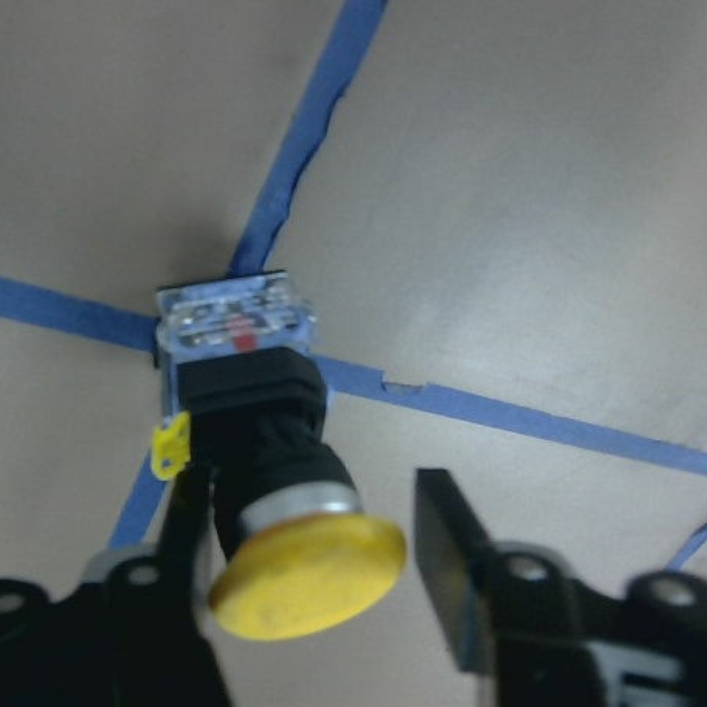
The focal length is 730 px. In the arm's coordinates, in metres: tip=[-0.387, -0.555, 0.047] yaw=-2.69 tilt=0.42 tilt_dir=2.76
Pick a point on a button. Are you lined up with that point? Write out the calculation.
Button: pixel (251, 430)
Going straight down, the gripper lands at: (315, 508)
Gap right in the picture ≈ -0.013 m
Gap up in the picture ≈ 0.022 m
Picture right, in the arm's axes = (cos(yaw), sin(yaw)) = (cos(-2.69), sin(-2.69)) = (-0.900, -0.436)
Picture up, in the arm's axes = (-sin(yaw), cos(yaw)) = (0.436, -0.900)
Move = gap right × picture right + gap up × picture up = -0.013 × (-0.900, -0.436) + 0.022 × (0.436, -0.900) = (0.021, -0.014) m
Target = tip + move = (-0.387, -0.555) + (0.021, -0.014) = (-0.366, -0.569) m
Length of the move = √(0.021² + (-0.014)²) = 0.025 m
Lined up (within 0.02 m)? 0.025 ≥ 0.02, so no
